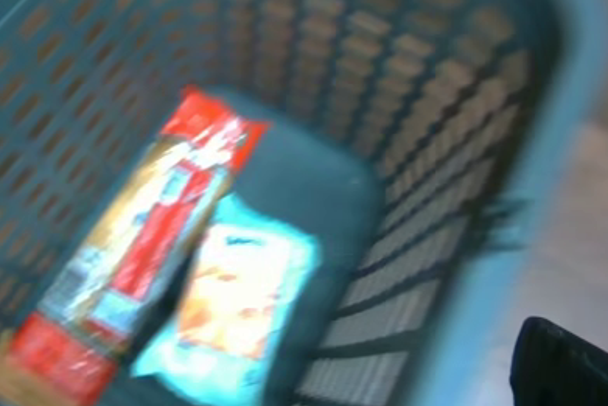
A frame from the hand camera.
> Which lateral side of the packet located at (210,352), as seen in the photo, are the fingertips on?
Right
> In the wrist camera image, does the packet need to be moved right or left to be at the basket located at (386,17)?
Right
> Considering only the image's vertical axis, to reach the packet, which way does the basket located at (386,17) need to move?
Down
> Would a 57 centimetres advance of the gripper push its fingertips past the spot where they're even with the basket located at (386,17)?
Yes
